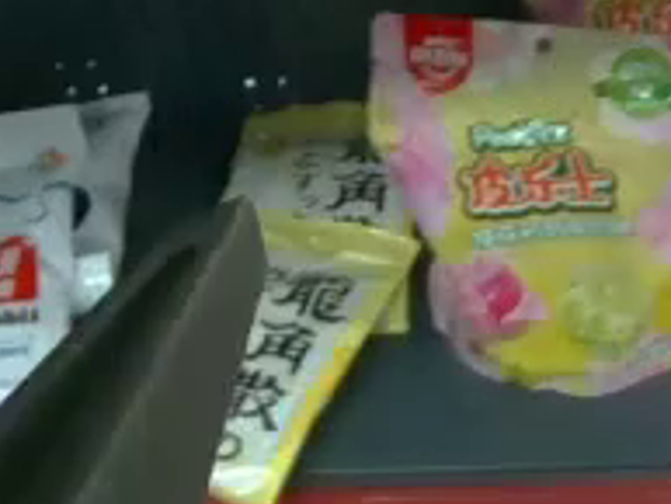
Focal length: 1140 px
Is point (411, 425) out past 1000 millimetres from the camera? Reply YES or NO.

NO.

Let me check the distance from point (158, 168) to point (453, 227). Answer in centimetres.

28.2

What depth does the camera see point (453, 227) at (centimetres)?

57.5

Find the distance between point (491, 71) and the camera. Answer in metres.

0.540

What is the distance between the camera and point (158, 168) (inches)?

31.3

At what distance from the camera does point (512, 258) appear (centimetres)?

57.2

